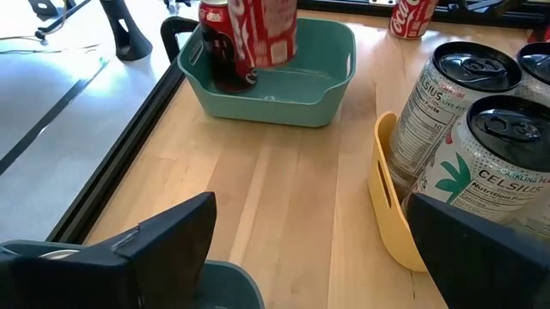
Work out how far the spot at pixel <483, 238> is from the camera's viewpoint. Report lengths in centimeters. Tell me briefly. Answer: Roughly 6.8 cm from the viewpoint.
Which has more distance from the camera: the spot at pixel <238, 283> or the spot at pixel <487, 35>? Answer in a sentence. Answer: I'd go with the spot at pixel <487, 35>.
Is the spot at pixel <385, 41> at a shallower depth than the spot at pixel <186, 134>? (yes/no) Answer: No
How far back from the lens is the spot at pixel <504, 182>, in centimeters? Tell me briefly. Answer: Somewhere near 14.5 cm.
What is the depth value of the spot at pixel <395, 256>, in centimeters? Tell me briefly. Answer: 25.1 cm from the camera.
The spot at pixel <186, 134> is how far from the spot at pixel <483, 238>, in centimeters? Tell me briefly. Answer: Somewhere around 34.1 cm.
